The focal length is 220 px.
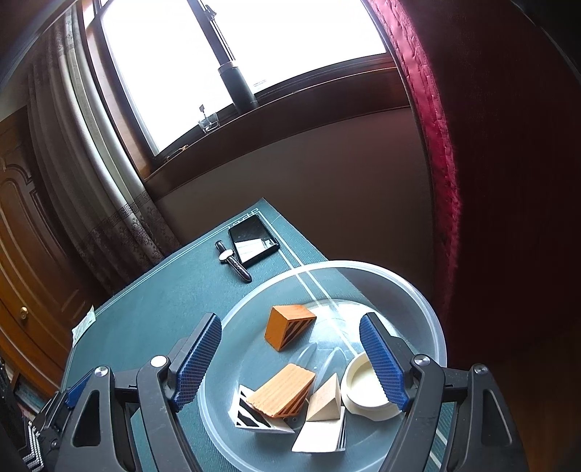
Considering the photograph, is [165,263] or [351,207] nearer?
[165,263]

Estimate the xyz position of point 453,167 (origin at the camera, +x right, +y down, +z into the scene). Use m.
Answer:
(0.259, -0.143, 0.271)

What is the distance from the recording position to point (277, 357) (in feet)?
0.717

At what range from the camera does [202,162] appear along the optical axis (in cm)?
67.0

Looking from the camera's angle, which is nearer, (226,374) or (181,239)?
(226,374)

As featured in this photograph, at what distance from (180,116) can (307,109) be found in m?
0.529

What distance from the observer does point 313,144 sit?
55.8 cm

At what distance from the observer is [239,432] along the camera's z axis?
0.524ft

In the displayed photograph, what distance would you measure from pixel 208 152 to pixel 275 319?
0.628m

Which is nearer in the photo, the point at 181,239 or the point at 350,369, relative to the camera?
the point at 350,369

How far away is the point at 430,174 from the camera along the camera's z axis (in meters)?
0.422

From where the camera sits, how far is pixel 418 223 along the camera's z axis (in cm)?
61.8

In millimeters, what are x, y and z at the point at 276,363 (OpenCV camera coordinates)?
(-16, 111, 213)

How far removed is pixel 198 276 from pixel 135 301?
210mm

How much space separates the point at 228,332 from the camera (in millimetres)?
236

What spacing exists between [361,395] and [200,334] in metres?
0.127

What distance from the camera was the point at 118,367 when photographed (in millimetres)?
282
